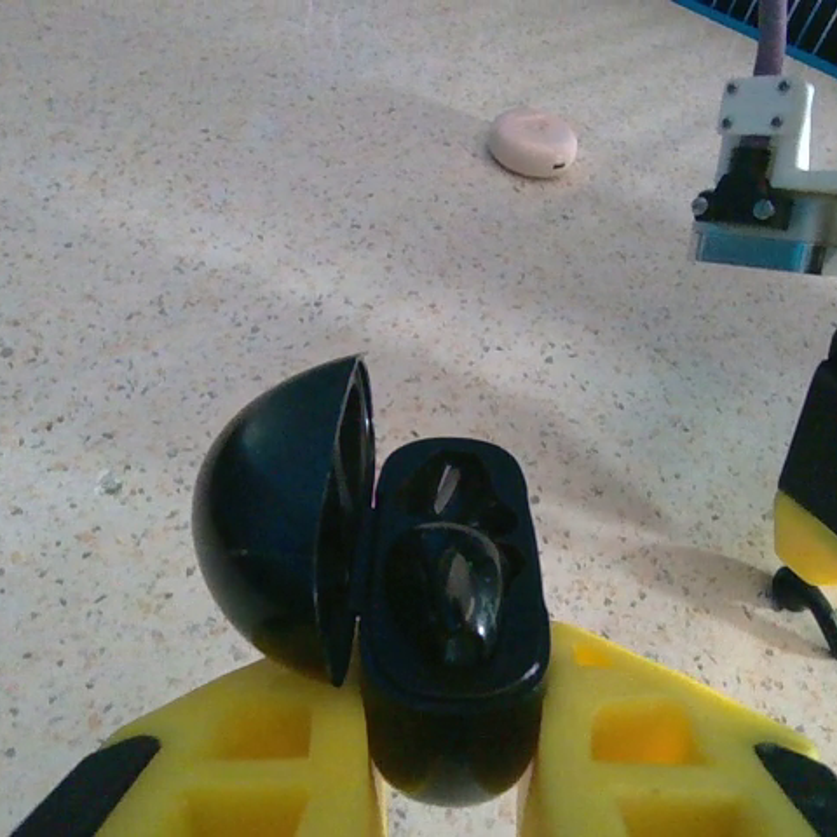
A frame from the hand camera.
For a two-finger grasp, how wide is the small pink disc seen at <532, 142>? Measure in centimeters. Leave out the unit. 5.1
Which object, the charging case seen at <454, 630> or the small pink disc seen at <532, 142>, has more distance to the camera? small pink disc
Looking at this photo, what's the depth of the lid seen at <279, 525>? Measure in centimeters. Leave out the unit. 6.3
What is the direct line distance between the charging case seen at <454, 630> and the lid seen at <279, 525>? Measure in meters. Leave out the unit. 0.019
